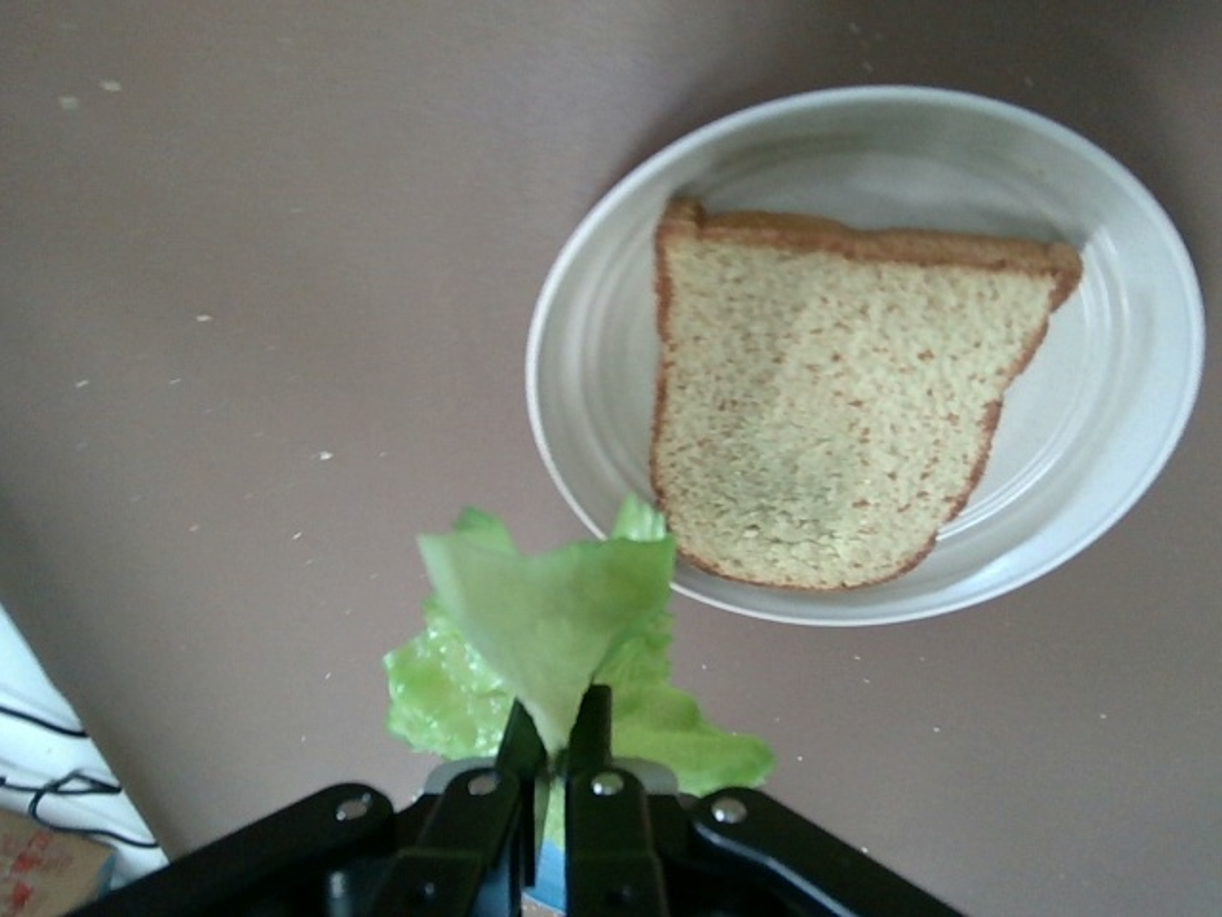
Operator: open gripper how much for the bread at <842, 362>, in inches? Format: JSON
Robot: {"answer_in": 4.2}
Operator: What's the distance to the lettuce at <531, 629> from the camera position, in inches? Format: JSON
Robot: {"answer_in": 6.9}
